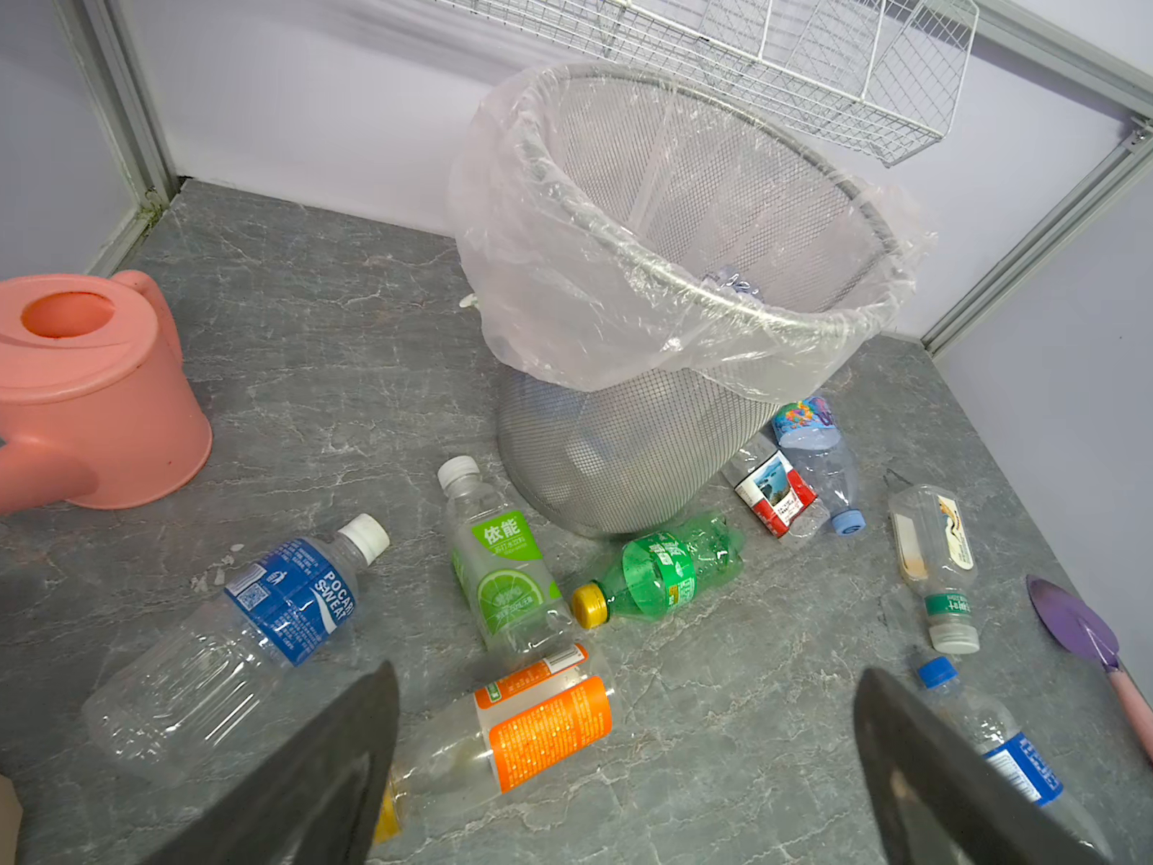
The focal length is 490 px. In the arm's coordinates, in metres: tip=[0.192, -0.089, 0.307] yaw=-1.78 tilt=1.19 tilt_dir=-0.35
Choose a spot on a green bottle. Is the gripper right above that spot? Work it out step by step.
Green bottle: at (684, 560)
Spot straight below the gripper: (452, 814)
Gap right in the image: about 0.147 m
Gap up in the image: about 0.156 m
Image right, in the arm's axes = (cos(yaw), sin(yaw)) = (cos(-1.78), sin(-1.78)) = (-0.208, -0.978)
Image up, in the arm's axes = (-sin(yaw), cos(yaw)) = (0.978, -0.208)
Move = gap right * image right + gap up * image up = 0.147 * (-0.208, -0.978) + 0.156 * (0.978, -0.208) = (0.122, -0.176) m
New position = tip + move = (0.192, -0.089) + (0.122, -0.176) = (0.314, -0.265) m
Distance to move = sqrt(0.122^2 + (-0.176)^2) = 0.214 m
Lined up (within 0.02 m)? 0.214 >= 0.02, so no
